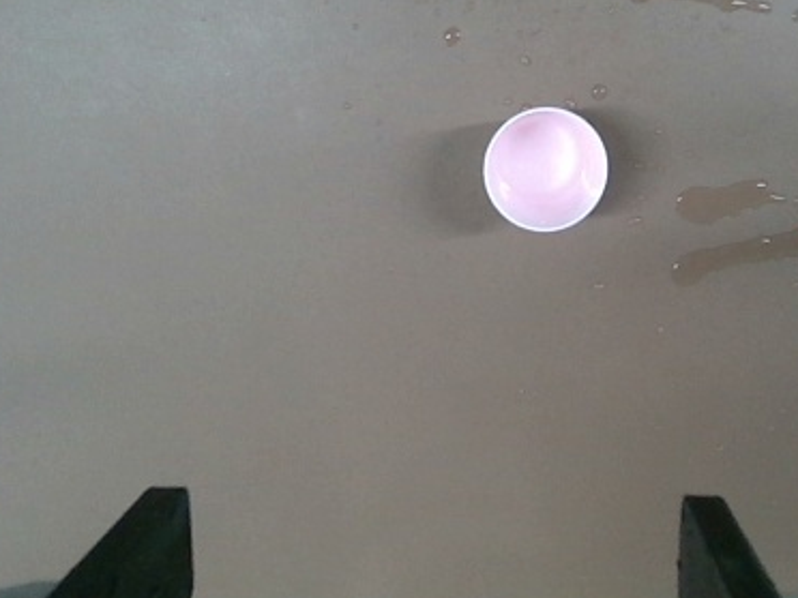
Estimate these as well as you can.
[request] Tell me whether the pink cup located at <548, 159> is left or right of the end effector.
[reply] right
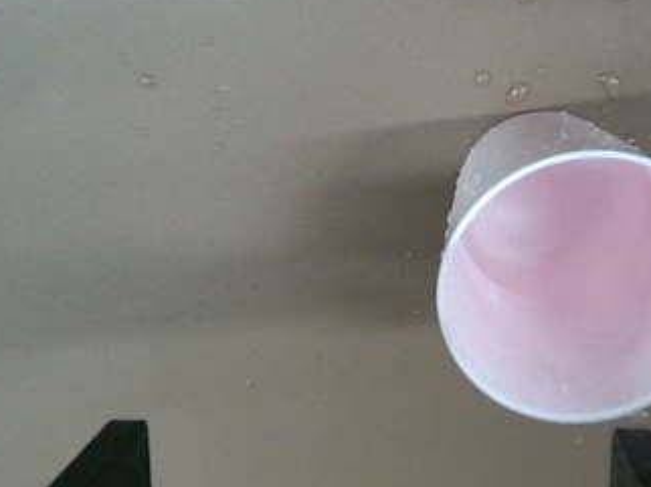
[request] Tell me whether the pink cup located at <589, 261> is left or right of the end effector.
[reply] right
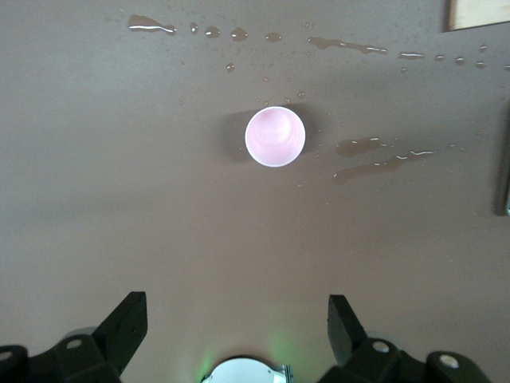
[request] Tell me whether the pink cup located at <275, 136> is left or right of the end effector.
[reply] right
